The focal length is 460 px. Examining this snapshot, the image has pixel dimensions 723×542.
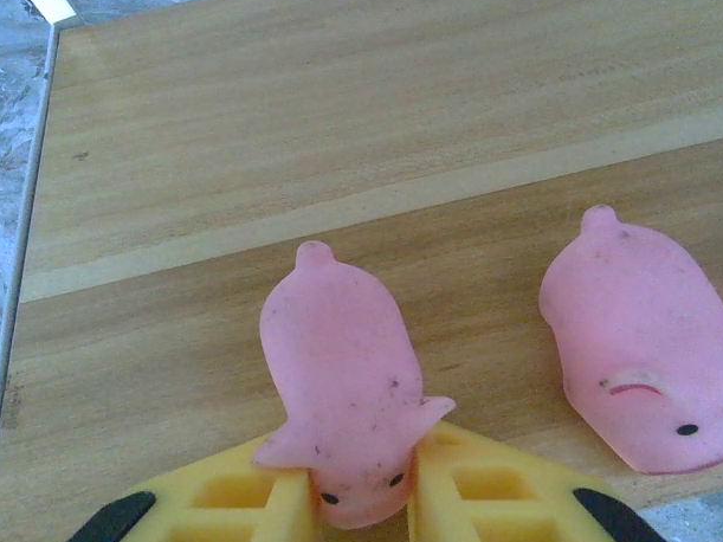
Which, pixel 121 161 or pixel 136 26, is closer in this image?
pixel 121 161

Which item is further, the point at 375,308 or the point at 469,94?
the point at 469,94

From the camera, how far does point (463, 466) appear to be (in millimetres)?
71

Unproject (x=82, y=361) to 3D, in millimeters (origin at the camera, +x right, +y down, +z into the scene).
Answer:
(-70, 23, 114)

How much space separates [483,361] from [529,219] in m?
0.04

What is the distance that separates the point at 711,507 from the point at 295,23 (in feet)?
0.94

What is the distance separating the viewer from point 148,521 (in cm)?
5.8

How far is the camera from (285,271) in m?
0.12

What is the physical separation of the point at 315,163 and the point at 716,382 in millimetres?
105

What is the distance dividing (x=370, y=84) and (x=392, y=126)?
0.02 meters

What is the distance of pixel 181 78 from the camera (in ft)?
0.52

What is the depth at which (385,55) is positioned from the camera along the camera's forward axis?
152 millimetres

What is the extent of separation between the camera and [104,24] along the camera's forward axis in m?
0.17

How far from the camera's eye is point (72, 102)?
0.16 meters

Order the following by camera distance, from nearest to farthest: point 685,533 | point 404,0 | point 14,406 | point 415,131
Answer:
point 14,406 < point 415,131 < point 404,0 < point 685,533

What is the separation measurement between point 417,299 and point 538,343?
0.03m

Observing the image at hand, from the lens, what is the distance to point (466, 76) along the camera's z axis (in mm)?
144

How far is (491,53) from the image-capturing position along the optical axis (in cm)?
14.8

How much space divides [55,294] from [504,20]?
16.2 cm

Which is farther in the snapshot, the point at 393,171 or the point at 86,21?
the point at 86,21

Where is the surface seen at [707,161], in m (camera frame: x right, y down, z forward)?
(0.092, -0.029, 0.122)

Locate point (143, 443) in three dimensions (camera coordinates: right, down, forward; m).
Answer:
(-0.049, 0.039, 0.104)

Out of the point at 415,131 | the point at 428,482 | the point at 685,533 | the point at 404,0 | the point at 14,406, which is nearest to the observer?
the point at 428,482
